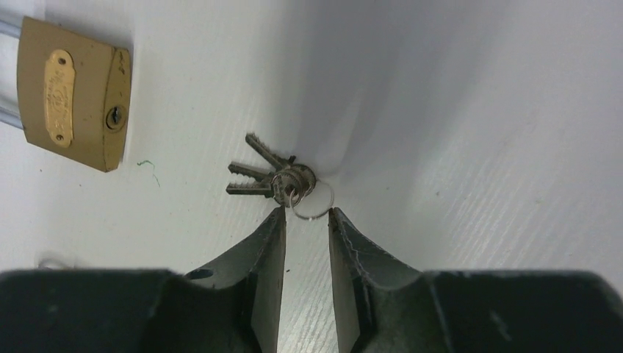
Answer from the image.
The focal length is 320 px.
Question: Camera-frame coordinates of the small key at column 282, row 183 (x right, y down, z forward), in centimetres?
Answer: (-1.4, 0.3, 16.5)

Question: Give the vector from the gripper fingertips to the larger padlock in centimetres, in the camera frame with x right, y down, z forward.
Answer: (-11.3, -6.9, 0.3)

